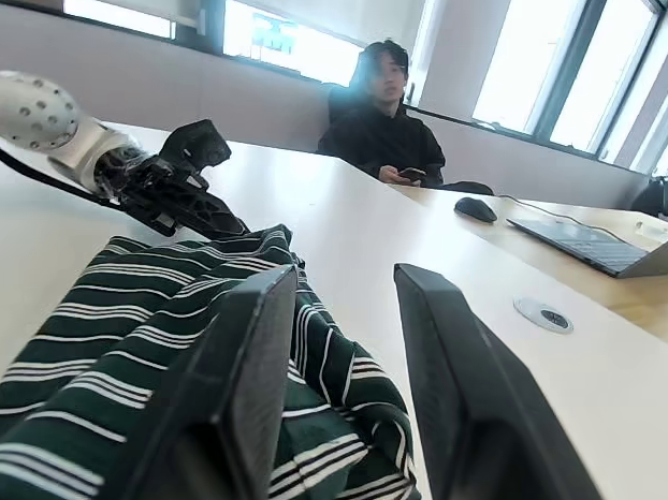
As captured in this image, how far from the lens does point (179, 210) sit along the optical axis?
1.020 ft

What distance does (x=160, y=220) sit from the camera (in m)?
0.32

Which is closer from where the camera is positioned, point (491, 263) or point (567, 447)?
point (567, 447)

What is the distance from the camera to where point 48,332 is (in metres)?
0.19

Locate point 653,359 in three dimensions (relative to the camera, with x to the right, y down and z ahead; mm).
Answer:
(336, 116, 330)

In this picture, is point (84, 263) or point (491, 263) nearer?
point (84, 263)

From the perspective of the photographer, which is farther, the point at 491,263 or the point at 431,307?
the point at 491,263

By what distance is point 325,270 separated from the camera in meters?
0.35

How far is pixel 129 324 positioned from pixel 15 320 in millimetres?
72

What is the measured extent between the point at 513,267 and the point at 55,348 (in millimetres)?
526

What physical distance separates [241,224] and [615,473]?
0.34 m

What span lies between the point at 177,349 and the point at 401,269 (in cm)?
15.6

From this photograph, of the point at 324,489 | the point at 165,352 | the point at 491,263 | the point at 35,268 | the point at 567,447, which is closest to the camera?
the point at 567,447

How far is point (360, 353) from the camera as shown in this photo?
0.20 m

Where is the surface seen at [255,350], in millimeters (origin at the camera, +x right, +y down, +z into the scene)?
(-16, 20, 65)

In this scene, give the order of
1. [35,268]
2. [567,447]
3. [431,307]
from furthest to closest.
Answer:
[35,268], [431,307], [567,447]

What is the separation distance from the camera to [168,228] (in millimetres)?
321

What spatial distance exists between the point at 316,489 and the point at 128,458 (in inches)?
4.41

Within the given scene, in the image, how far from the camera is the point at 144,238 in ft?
1.09

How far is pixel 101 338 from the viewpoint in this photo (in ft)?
0.63

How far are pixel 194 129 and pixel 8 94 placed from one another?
0.15 metres

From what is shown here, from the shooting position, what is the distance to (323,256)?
15.15 inches

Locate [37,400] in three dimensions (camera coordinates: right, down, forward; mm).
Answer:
(-143, 73, 153)
